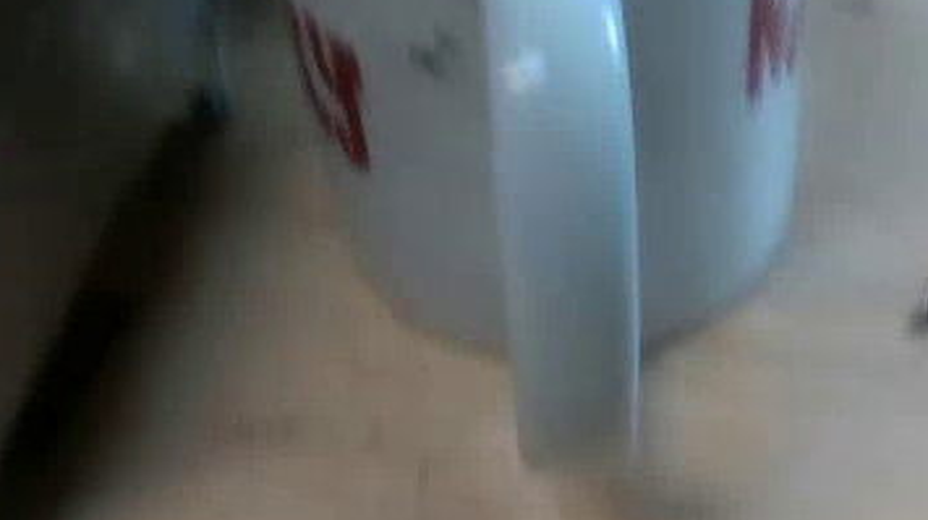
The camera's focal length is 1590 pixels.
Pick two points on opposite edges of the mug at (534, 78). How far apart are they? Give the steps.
Physical size ≈ 7.3 cm
Edge pixels: (304, 78), (795, 78)
Apparent size = 795 - 304 = 491 px
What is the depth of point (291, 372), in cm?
26.2
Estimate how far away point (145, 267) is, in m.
0.28
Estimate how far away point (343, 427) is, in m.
0.25
